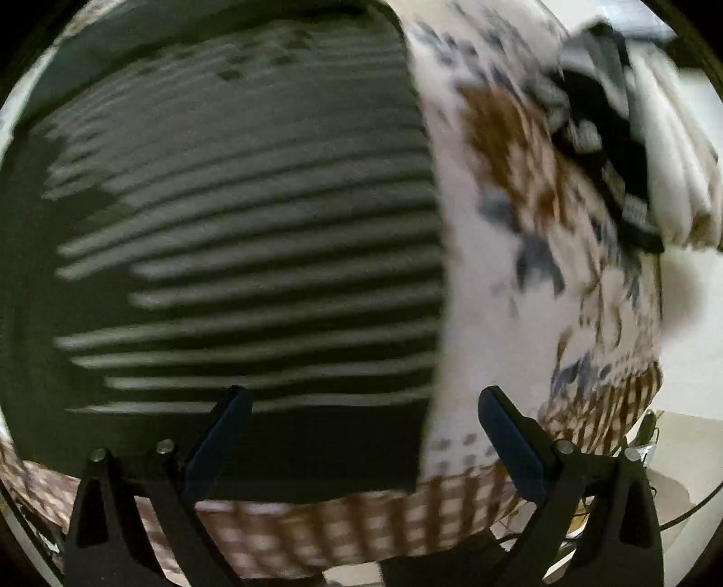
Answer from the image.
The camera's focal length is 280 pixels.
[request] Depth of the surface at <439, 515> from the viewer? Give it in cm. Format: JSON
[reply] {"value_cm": 19}
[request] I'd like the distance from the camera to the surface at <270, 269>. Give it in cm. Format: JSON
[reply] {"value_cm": 14}
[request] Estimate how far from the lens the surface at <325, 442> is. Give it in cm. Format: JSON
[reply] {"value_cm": 16}
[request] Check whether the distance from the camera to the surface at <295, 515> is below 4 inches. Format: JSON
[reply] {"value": false}
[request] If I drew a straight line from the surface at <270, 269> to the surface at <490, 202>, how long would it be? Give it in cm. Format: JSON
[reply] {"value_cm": 15}
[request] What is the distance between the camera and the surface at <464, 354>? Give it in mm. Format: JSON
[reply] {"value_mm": 170}
